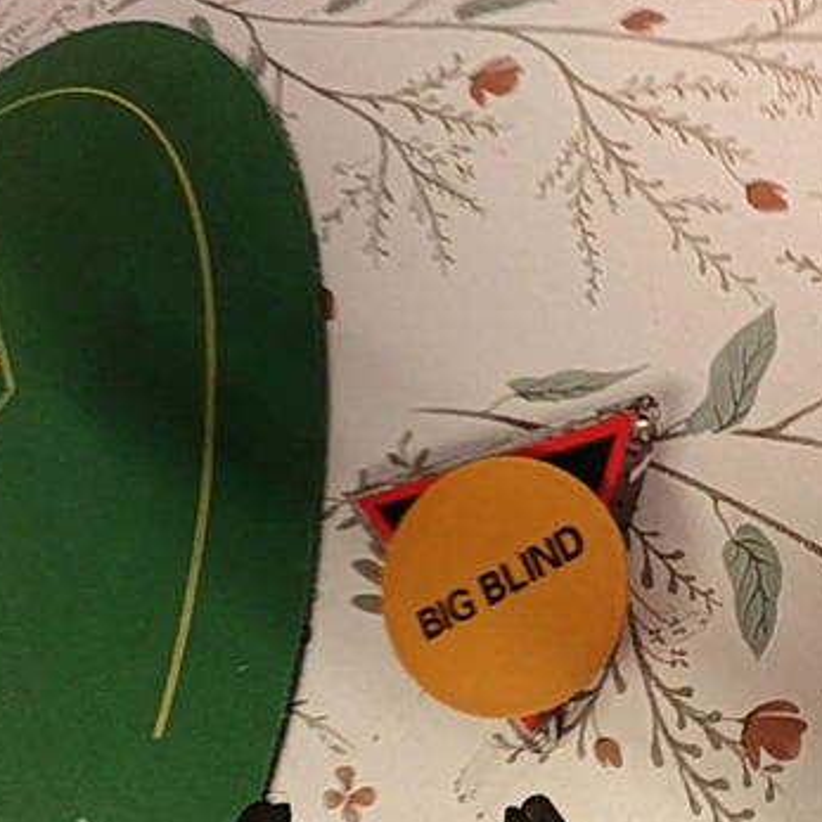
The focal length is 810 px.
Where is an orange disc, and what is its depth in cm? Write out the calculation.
Pixel: (505, 588)
Edge pixels: (505, 458), (505, 716)
Apparent span = 716 - 458 = 258 px
Actual span ~ 4.7 cm
Depth = focal length * actual span / apparent span = 810 * 4.7 / 258 = 14.8 cm
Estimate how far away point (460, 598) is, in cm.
14.5
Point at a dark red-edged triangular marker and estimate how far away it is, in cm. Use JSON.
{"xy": [595, 453], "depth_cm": 14.4}
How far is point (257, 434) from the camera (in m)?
0.200
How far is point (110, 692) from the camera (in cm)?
20.1
